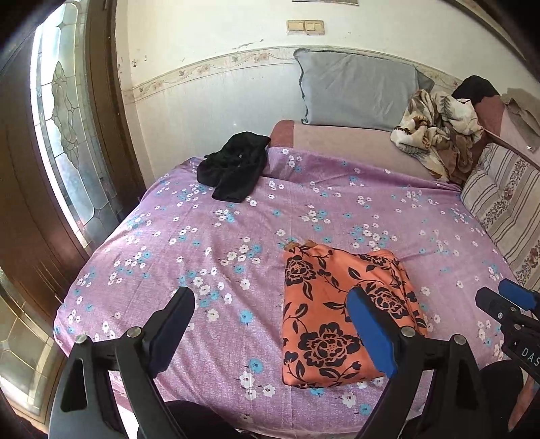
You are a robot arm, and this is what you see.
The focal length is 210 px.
Measure the straight-line distance from pixel column 268, row 252 to pixel column 137, row 93. In inches, please. Answer in JSON.
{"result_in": 48.5}
the depth at the grey pillow? In inches, please. Answer in JSON.
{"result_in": 25.9}
Give a pixel on a crumpled black garment, and its distance along the optical axis in inches. Answer in JSON.
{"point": [236, 165], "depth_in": 29.0}
